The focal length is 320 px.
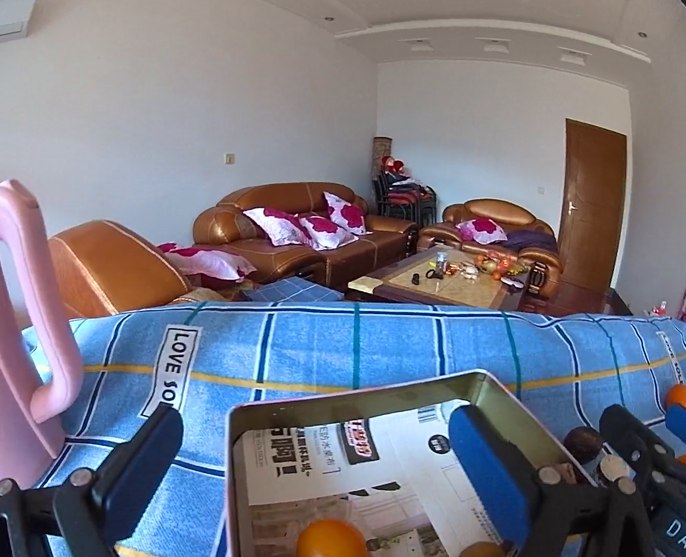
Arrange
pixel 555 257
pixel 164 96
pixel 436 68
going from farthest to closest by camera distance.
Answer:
pixel 436 68
pixel 555 257
pixel 164 96

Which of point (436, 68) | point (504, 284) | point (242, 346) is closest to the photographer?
point (242, 346)

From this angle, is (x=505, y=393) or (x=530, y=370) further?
(x=530, y=370)

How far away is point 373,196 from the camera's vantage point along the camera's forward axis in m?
4.15

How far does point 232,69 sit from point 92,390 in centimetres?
282.6

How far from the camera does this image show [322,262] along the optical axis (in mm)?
2100

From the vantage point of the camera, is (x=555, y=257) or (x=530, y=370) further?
(x=555, y=257)

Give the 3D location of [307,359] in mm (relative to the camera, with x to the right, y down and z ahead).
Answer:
(-29, 67, 260)

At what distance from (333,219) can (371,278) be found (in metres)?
1.37

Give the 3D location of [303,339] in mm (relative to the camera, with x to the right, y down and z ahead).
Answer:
(-34, 52, 272)

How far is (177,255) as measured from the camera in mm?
1213

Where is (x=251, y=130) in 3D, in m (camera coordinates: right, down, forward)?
(-0.757, -1.308, 2.522)

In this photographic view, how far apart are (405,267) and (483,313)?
4.985ft

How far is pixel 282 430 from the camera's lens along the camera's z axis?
0.20 m

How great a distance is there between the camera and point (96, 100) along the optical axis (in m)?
1.37

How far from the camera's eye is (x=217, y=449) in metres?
0.19

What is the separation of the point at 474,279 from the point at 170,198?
207.1 centimetres

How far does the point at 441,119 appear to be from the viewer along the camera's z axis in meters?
3.76

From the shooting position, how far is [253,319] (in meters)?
0.28

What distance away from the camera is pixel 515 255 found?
2770mm

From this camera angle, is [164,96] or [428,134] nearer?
[164,96]

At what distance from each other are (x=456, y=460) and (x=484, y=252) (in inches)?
93.78

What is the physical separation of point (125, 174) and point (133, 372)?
2.08 metres
